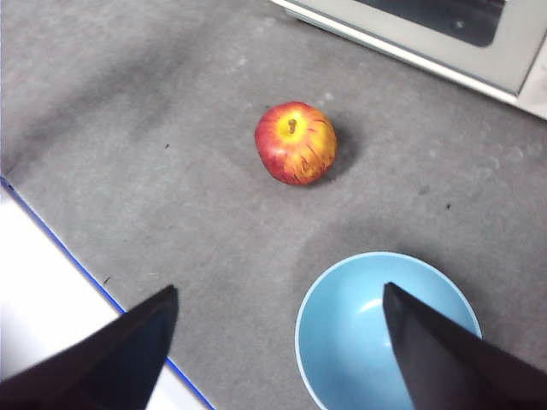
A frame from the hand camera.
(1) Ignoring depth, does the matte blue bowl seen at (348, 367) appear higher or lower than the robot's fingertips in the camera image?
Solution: Lower.
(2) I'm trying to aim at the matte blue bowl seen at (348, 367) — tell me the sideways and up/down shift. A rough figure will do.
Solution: 5 cm right, 15 cm down.
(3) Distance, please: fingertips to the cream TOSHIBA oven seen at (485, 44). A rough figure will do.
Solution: 29 cm.
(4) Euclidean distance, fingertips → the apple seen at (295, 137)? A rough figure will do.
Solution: 23 cm.
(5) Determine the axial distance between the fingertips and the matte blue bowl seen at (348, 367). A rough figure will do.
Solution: 12 cm.
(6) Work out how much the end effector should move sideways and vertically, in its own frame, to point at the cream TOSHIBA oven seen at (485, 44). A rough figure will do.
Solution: 16 cm right, 8 cm up.
